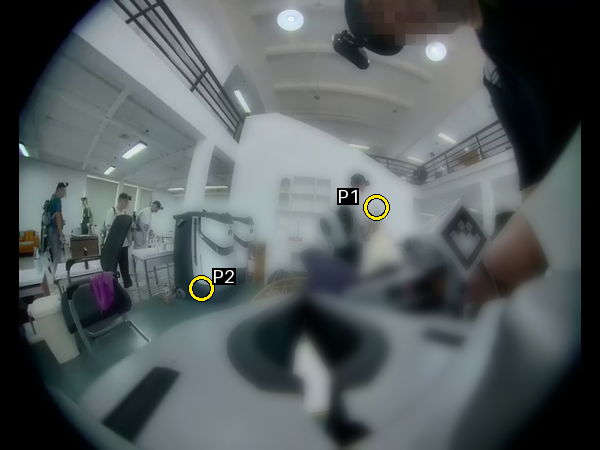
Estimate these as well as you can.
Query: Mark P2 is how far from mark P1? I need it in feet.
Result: Somewhere around 9.9 ft.
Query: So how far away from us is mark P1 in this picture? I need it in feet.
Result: I'd say 7.7 ft.
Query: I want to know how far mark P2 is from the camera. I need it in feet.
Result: That's 4.0 ft.
